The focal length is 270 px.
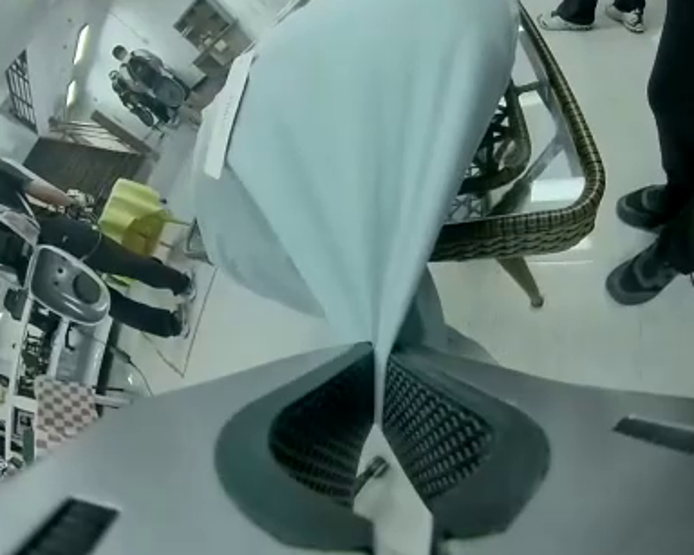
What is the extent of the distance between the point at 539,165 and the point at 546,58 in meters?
0.136

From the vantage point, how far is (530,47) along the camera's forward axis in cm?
19.7

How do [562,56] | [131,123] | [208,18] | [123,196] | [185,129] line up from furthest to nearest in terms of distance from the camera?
[131,123]
[185,129]
[208,18]
[123,196]
[562,56]

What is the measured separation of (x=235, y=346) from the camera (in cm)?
140.7

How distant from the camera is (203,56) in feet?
9.831

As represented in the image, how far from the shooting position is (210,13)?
7.893 feet

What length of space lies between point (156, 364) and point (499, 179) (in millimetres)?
2446

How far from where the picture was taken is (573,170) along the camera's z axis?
0.158m

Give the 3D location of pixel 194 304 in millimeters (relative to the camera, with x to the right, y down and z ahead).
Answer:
(-1026, 214, 1785)

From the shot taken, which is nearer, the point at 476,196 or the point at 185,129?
the point at 476,196

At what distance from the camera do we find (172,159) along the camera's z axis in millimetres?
3308

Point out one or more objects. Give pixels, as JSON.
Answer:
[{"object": "cloth", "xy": [367, 109]}]

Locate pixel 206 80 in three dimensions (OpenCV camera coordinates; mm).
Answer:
(-2382, -3021, 3437)

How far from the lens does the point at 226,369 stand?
4.594ft

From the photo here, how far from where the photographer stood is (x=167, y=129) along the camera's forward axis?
13.405ft

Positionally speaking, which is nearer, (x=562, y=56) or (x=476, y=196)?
(x=476, y=196)

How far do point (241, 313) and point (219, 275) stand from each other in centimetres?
40.1

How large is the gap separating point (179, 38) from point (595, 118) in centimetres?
513.2
